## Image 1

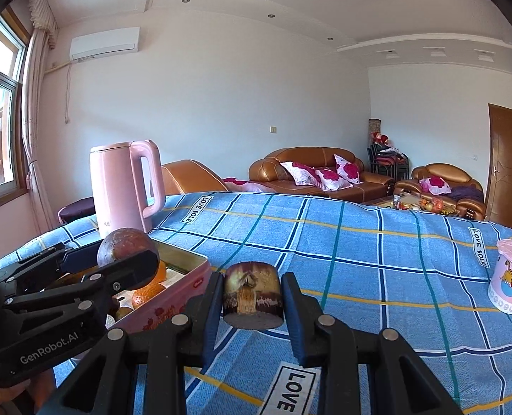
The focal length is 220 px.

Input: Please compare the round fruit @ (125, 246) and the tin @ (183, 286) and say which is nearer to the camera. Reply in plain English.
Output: The round fruit is nearer.
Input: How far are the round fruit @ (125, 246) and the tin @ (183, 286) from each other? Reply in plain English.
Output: Somewhere around 4.2 inches.
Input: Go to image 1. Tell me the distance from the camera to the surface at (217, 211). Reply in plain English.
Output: It's 18.3 inches away.
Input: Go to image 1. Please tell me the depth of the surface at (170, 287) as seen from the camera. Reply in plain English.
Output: Maybe 7.8 inches.
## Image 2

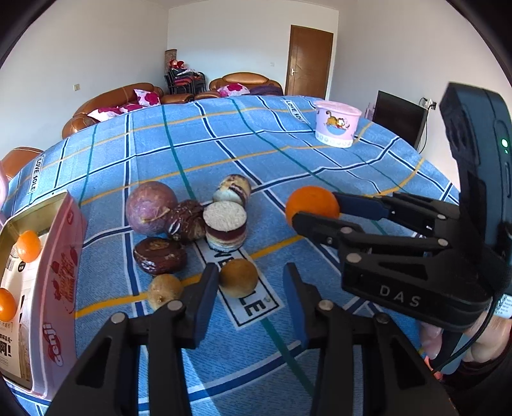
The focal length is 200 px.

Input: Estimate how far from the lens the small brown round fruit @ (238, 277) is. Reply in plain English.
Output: Around 4.7 inches.
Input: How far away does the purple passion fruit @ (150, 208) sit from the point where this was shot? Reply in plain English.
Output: Roughly 5.5 inches.
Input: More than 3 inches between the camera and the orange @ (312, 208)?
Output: yes
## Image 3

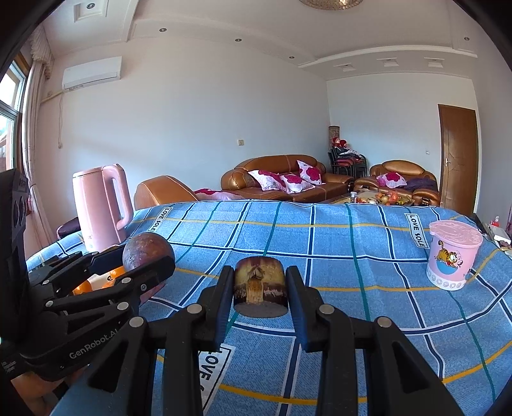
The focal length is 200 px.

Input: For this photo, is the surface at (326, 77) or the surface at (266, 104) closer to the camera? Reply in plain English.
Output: Pretty sure it's the surface at (266, 104).
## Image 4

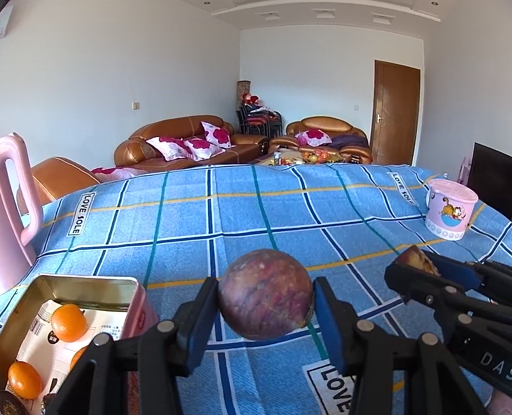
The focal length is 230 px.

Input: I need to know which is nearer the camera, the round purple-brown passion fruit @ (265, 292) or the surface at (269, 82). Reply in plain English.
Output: The round purple-brown passion fruit @ (265, 292) is the nearer one.
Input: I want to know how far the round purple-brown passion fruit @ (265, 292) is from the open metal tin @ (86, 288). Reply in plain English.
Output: 7.3 inches or so.
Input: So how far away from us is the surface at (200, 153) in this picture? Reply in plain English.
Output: 92.8 inches.
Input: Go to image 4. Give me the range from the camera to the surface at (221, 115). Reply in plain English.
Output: About 147.5 inches from the camera.
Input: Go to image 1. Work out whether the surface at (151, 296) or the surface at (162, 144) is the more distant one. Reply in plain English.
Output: The surface at (162, 144) is the farther one.
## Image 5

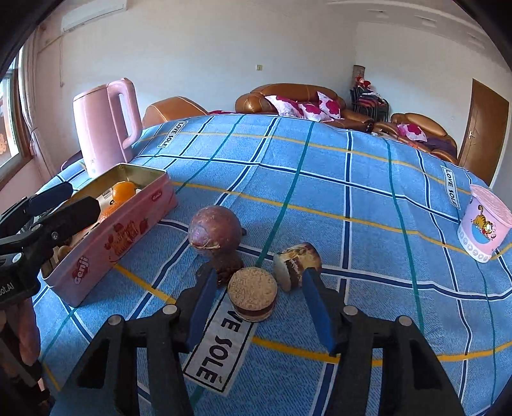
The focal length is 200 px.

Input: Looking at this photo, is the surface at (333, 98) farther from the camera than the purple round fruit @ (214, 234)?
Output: yes
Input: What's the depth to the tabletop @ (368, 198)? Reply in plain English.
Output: Roughly 9.5 inches from the viewpoint.
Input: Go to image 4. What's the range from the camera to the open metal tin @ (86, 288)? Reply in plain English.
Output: Maybe 6.4 inches.
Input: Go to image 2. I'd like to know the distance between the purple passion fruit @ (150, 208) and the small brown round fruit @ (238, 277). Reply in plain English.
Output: Around 3.4 inches.
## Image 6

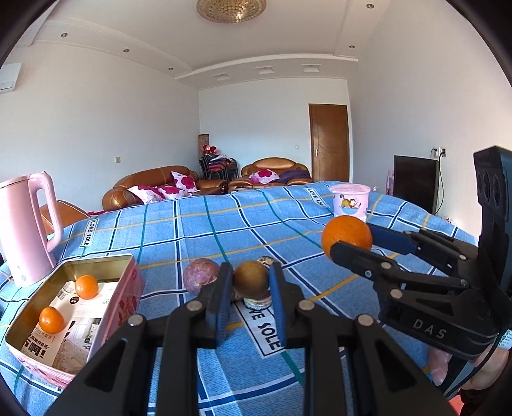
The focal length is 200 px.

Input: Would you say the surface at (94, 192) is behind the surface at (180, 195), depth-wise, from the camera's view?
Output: no
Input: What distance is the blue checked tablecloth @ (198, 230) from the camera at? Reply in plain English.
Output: 15.6 inches from the camera.
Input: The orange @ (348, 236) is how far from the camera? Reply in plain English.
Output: Somewhere near 5.5 inches.
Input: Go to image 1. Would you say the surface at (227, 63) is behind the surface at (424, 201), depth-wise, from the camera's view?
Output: yes
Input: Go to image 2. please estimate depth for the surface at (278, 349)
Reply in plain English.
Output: Estimated at 4.0 inches.
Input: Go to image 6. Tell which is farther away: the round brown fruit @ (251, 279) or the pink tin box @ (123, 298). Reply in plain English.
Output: The pink tin box is further.
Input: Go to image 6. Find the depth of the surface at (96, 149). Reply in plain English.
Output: Roughly 72.3 inches from the viewpoint.
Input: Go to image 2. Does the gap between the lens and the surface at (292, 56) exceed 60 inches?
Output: yes
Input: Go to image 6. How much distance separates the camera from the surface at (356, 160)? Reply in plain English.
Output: 143.0 inches or so.
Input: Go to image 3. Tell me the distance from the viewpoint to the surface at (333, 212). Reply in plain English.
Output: Roughly 15.3 inches.
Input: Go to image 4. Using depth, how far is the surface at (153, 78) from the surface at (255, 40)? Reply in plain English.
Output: It's about 97.0 inches.
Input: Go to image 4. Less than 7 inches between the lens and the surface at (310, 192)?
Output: no
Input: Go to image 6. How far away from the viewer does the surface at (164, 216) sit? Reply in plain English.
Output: About 16.9 inches.
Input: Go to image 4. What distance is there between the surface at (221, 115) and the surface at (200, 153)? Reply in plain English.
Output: approx 68.1 inches
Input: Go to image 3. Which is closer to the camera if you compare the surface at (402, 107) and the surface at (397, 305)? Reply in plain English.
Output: Going with the surface at (397, 305).
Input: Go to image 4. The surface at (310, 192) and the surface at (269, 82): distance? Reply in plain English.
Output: Straight line: 167.0 inches.
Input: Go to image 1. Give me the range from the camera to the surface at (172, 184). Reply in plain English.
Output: Roughly 49.2 inches.
